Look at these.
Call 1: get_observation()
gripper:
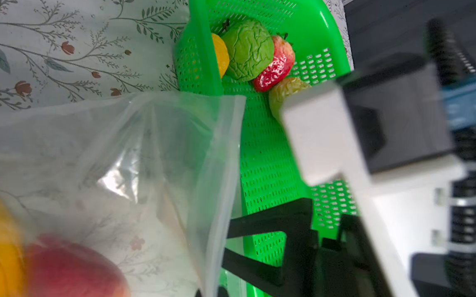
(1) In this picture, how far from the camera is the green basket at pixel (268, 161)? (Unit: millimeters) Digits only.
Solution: 407
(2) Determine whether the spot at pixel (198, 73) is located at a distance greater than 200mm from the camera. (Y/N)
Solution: Y.
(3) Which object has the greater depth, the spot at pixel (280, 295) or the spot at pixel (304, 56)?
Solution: spot at pixel (304, 56)
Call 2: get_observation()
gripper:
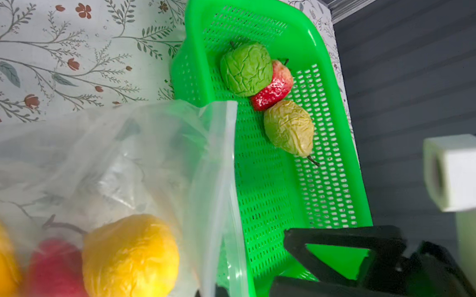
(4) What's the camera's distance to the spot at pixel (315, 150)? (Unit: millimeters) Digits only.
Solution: 451
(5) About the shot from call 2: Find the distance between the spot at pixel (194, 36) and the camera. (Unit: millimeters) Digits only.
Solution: 252
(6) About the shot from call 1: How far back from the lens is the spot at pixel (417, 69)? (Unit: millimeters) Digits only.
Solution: 85
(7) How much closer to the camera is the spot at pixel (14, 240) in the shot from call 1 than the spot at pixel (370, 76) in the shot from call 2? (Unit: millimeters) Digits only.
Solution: 584
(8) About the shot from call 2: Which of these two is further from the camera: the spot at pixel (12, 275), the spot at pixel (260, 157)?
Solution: spot at pixel (260, 157)
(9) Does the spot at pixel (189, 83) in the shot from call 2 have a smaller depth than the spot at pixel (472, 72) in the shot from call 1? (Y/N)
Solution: N.
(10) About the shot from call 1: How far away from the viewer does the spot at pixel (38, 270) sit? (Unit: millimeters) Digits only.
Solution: 150
